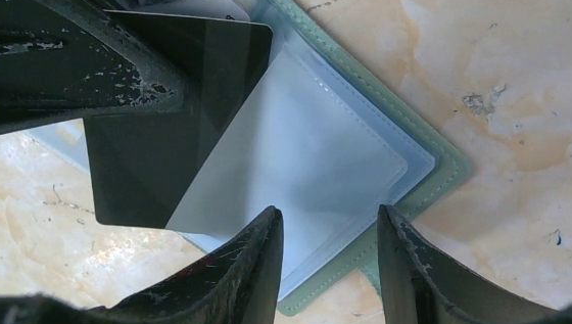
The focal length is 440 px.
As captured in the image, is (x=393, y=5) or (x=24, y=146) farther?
(x=24, y=146)

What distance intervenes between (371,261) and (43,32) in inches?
5.05

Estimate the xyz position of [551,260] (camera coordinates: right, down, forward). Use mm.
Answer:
(95, 35, 148)

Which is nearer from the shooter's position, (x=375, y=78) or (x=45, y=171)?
(x=375, y=78)

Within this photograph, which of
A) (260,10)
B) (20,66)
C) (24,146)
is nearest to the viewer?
(20,66)

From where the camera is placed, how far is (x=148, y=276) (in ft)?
0.688

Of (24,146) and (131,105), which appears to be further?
(24,146)

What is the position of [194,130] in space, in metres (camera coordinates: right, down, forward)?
(-0.030, -0.011, 0.151)

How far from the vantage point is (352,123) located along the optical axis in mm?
146

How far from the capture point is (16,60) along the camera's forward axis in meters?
0.114

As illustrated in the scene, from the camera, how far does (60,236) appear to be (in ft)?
0.705

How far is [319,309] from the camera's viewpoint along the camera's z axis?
7.44 inches

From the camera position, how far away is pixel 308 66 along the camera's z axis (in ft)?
0.470

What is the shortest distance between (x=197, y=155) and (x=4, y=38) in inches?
2.54

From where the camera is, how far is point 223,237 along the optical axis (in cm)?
17.9

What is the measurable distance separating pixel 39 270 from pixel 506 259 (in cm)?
21.3

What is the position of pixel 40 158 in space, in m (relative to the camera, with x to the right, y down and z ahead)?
(-0.102, -0.001, 0.198)

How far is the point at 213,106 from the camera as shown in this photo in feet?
0.480

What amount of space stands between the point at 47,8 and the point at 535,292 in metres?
0.176

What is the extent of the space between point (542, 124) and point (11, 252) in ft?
0.789

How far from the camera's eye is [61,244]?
0.217 m

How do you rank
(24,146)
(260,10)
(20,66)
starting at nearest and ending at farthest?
1. (20,66)
2. (260,10)
3. (24,146)

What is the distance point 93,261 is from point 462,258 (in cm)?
16.4
